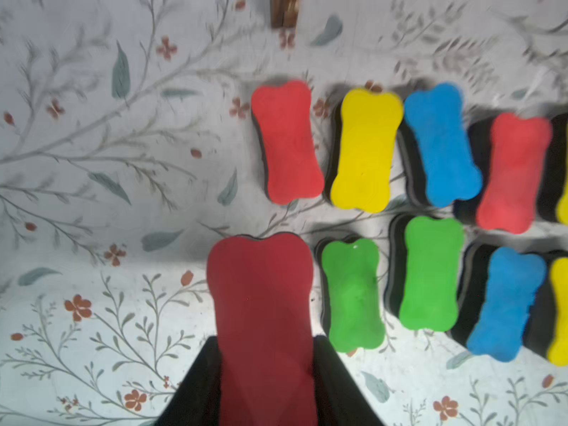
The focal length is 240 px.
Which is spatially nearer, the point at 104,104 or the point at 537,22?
the point at 104,104

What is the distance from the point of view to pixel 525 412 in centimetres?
20.1

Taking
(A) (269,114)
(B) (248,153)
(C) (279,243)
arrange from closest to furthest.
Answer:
(C) (279,243)
(A) (269,114)
(B) (248,153)

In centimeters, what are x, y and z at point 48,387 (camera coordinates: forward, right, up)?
(16.3, -17.7, -12.2)

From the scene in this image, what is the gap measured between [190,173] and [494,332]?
23.2 cm

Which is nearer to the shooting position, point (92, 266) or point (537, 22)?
point (92, 266)

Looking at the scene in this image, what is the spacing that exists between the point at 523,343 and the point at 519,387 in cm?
3.6

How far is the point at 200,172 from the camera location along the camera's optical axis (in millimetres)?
165

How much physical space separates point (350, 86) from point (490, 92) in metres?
0.100

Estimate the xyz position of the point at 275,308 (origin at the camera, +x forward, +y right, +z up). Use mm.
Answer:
(81, -3, -30)

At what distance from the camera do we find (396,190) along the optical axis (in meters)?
0.181

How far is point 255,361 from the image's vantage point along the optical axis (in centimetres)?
7.9

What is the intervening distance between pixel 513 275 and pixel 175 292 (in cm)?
23.2

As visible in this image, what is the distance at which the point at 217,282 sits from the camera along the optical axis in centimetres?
8.2

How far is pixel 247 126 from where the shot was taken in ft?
0.544

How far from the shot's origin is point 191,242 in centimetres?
16.7

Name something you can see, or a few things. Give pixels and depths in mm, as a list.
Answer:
- red eraser (263, 295): 81 mm
- green eraser (353, 295): 164 mm

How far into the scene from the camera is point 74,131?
155mm
